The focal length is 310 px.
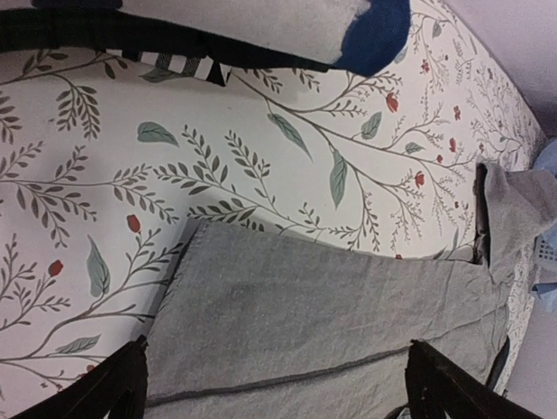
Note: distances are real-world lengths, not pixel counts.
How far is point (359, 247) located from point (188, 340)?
0.139m

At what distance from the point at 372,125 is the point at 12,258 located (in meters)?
0.253

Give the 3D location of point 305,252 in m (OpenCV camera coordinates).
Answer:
(0.018, 0.028, 0.200)

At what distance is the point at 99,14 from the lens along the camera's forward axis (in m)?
0.081

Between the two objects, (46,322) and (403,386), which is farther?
(403,386)

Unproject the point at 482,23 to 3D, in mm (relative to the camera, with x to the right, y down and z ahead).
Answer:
(288, -261, 311)

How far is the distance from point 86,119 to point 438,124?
11.56 inches

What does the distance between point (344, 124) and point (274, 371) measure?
18.4cm

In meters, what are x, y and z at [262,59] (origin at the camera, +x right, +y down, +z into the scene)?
(-0.007, -0.070, 0.131)

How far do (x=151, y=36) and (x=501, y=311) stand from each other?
0.584 meters

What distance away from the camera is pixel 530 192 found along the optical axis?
0.314m

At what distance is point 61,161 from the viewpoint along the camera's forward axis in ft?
0.417

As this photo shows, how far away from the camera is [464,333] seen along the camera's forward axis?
0.336 metres

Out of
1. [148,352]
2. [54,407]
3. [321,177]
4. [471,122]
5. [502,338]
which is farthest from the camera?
[502,338]

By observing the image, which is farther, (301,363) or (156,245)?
(301,363)

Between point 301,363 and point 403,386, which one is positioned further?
point 403,386

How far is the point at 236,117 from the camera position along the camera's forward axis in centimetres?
17.1

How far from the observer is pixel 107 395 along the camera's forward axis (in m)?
0.066

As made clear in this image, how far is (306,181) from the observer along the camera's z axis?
0.198m

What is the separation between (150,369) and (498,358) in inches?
23.74

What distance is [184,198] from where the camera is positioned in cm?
16.1

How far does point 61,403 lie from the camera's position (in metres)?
0.052

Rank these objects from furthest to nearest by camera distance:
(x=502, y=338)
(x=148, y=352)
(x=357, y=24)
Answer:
(x=502, y=338), (x=148, y=352), (x=357, y=24)
